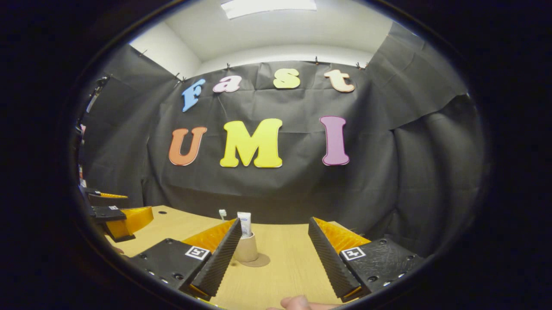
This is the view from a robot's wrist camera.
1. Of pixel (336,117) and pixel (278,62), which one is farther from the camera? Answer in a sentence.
Of pixel (278,62) and pixel (336,117), the more remote from the camera is pixel (278,62).
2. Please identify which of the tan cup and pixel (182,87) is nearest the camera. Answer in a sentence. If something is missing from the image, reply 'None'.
Weighing the tan cup against pixel (182,87) for camera distance, the nearer is the tan cup.
